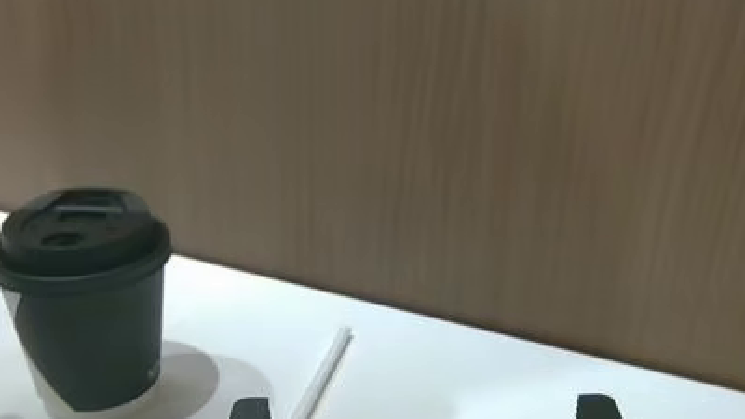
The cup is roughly 7.8 cm across.
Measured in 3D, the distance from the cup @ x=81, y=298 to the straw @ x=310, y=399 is 13.9 cm.
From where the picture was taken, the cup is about 34.5 cm away.
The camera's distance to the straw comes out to 41.7 cm.
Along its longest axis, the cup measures 11.8 cm.
